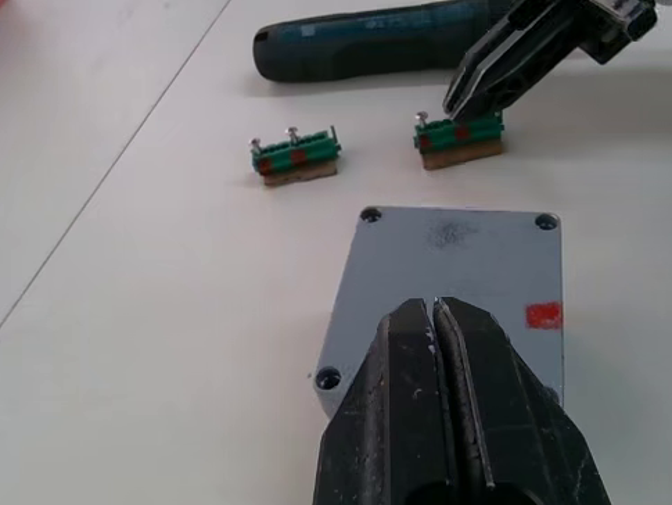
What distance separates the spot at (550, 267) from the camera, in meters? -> 0.166 meters
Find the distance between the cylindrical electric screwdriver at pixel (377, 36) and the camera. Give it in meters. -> 0.328 meters
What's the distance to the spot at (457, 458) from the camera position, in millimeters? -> 62 millimeters
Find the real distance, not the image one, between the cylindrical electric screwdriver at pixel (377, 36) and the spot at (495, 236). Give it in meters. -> 0.196 meters
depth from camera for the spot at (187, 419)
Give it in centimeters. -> 22.3 centimeters
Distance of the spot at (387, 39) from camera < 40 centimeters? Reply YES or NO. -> YES
